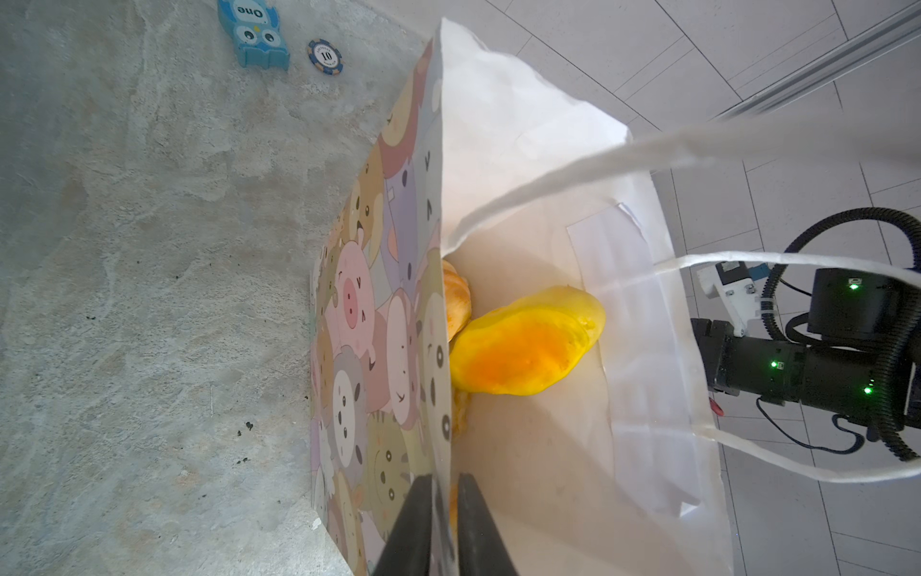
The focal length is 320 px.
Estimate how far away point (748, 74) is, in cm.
59.2
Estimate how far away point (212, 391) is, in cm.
26.4
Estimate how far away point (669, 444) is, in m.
0.171
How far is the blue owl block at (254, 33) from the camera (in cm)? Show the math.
Actual span ~ 4.8 cm
Edge pixels: (233, 40), (279, 27)
Span in the image = sqrt((279 - 233)**2 + (40 - 27)**2) = 48 px
Depth = focal length * actual span / span in the image = 320 * 4.8 / 48 = 32.0 cm
